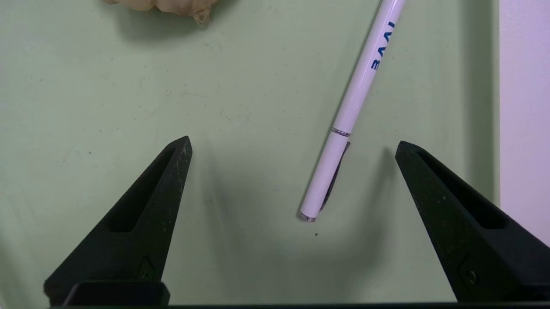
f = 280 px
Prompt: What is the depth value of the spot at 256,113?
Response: Somewhere near 13.4 centimeters.

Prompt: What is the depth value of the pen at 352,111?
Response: Somewhere near 12.5 centimeters.

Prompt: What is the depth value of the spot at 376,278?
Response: Somewhere near 15.3 centimeters.

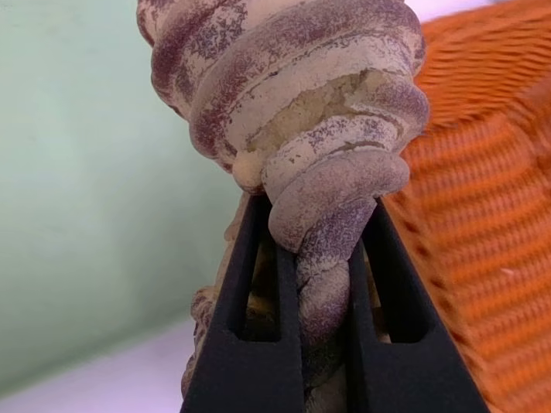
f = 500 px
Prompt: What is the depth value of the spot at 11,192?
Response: Somewhere near 24.1 centimeters.

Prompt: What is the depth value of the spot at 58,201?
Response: Somewhere near 24.7 centimeters.

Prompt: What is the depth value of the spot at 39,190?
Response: Somewhere near 24.5 centimeters.

